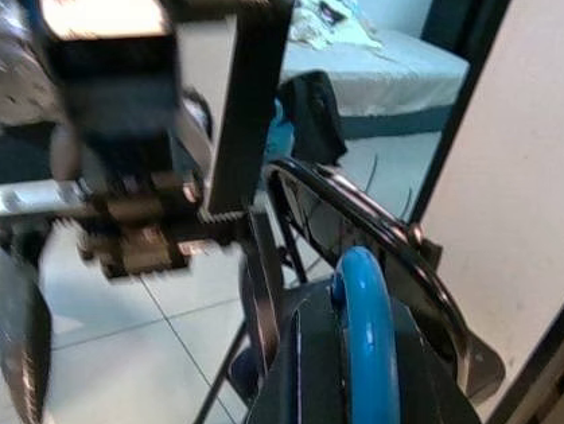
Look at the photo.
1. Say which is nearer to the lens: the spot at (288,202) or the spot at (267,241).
Should be the spot at (267,241).
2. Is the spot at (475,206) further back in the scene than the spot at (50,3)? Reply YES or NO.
YES
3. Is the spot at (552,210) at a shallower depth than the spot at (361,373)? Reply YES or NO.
NO
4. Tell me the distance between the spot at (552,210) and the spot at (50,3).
Around 0.907 meters.
